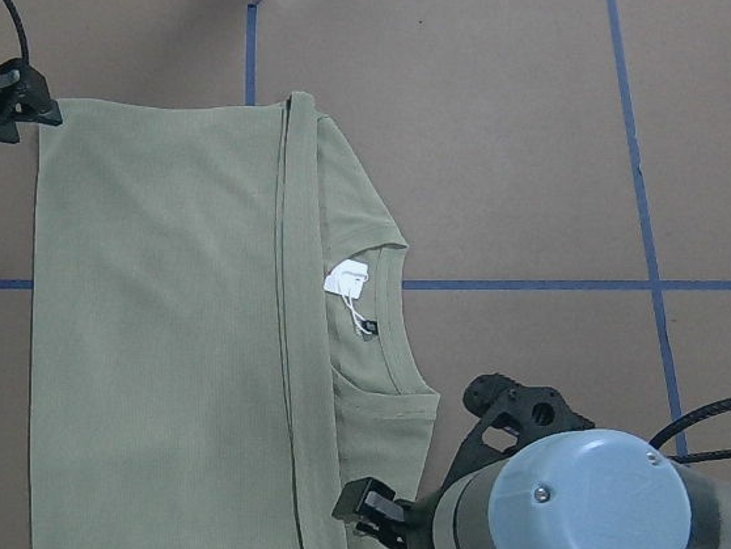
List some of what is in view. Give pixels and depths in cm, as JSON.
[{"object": "white paper price tag", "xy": [347, 279], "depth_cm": 89.7}]
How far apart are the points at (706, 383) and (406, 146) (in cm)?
38.0
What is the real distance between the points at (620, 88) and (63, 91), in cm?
59.7
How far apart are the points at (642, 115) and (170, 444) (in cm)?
61.4
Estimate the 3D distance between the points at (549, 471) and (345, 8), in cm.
77.9
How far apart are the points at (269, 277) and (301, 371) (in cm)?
10.6
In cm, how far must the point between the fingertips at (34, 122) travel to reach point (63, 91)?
19.3
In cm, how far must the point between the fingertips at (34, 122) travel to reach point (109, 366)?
22.6
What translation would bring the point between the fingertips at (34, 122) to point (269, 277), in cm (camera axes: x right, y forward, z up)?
20.6, 8.9, -12.5
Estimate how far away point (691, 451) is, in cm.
84.5
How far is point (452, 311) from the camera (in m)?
0.893
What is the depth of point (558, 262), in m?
0.909
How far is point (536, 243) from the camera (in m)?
0.924
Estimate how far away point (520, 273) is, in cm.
90.4
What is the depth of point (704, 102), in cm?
98.1
